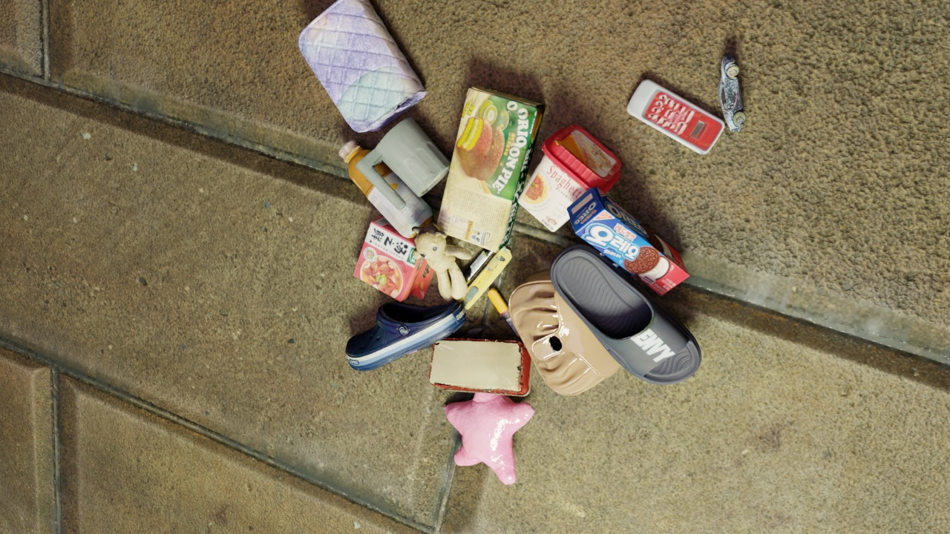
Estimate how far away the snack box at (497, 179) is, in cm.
107.6
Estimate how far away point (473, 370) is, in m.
1.113
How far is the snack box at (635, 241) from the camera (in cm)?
98.4
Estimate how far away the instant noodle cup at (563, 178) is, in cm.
102.0
